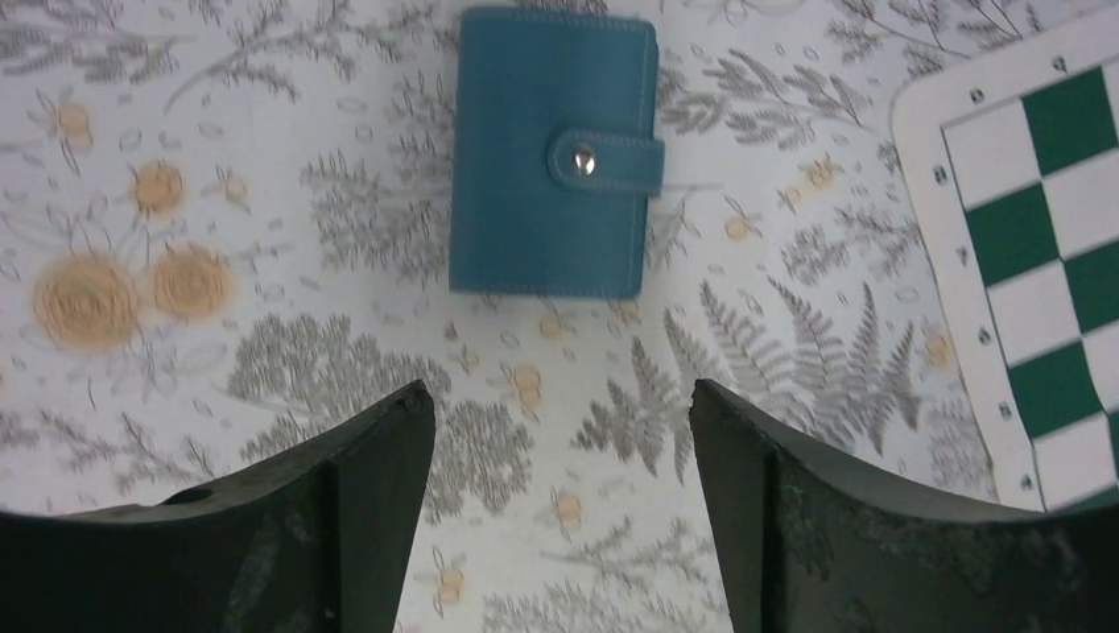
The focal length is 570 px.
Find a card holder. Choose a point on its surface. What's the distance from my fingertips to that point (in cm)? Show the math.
Where the fingertips would meet: pixel (561, 393), depth ≈ 14.9 cm
Card holder: pixel (557, 148), depth ≈ 20.9 cm
Ahead = object depth − fingertip depth = 20.9 − 14.9 = 6.0 cm
Right of the fingertips ≈ -0.2 cm
Down from the fingertips ≈ -8.2 cm
Straight-line distance = √(ahead² + right² + down²) = √(6.0² + (-0.2)² + (-8.2)²) = 10.2 cm
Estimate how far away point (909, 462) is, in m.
0.26
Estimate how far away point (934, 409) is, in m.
0.26
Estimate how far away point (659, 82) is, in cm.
23.0
